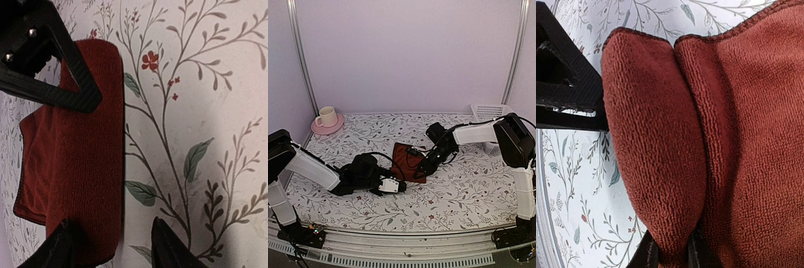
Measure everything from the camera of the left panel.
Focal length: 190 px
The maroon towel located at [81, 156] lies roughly 4.6 centimetres from the fingertips.
